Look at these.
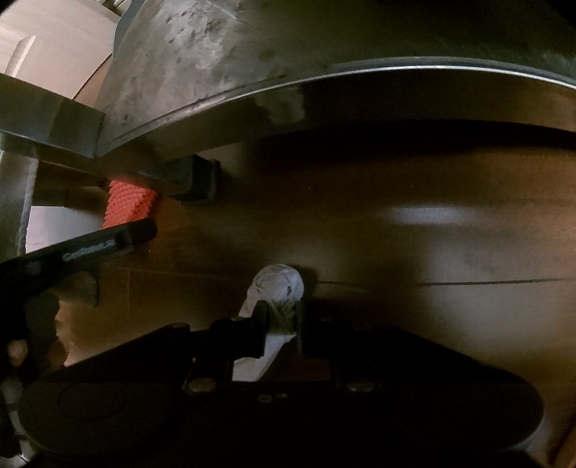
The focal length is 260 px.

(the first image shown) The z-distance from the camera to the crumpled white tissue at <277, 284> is 5.3 in.
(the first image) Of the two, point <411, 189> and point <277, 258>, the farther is point <277, 258>.
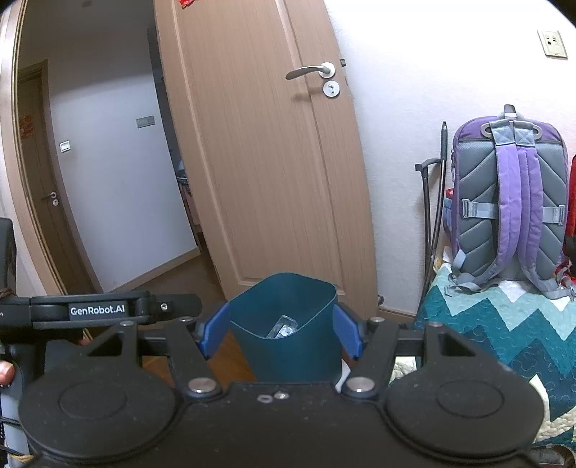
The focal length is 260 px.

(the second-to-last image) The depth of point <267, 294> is 5.2 in.
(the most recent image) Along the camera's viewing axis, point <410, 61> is 22.7 in out.
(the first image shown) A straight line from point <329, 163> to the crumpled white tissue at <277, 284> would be 3.3 in long.
